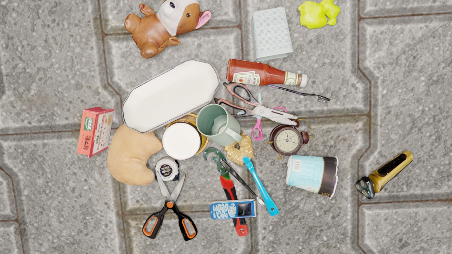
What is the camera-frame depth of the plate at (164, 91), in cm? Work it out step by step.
Edges: (122, 118), (217, 71)
Real size across the line of sight ≈ 26.8 cm
Size in the image = √((217 - 122)² + (118 - 71)²) = 106 px
Focal length ≈ 320 px
Distance from the camera = focal length × real size / size in the image = 320 × 26.8 / 106 = 80.9 cm
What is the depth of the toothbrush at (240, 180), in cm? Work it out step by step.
Edges: (220, 159), (264, 205)
Real size across the line of sight ≈ 17.4 cm
Size in the image = √((264 - 220)² + (205 - 159)²) = 64 px
Distance from the camera = focal length × real size / size in the image = 320 × 17.4 / 64 = 87.0 cm
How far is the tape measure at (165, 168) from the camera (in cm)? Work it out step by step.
Edges: (166, 156), (166, 181)
Real size across the line of sight ≈ 6.9 cm
Size in the image = 181 - 156 = 25 px
Distance from the camera = focal length × real size / size in the image = 320 × 6.9 / 25 = 88.3 cm
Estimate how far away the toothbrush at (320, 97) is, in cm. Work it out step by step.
Edges: (269, 84), (328, 102)
Real size across the line of sight ≈ 16.3 cm
Size in the image = √((328 - 269)² + (102 - 84)²) = 62 px
Distance from the camera = focal length × real size / size in the image = 320 × 16.3 / 62 = 84.1 cm
